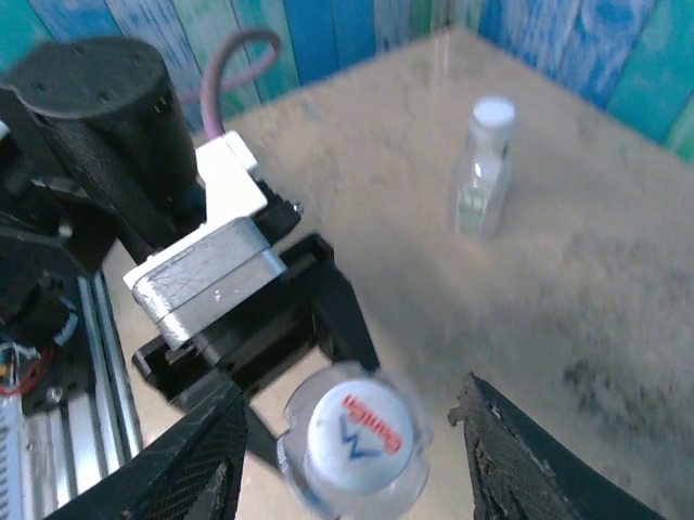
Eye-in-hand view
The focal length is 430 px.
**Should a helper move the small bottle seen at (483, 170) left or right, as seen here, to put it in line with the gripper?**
Left

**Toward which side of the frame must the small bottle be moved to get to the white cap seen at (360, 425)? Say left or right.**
Left

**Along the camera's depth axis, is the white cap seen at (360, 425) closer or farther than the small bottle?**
Closer

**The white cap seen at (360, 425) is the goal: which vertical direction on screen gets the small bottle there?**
Down

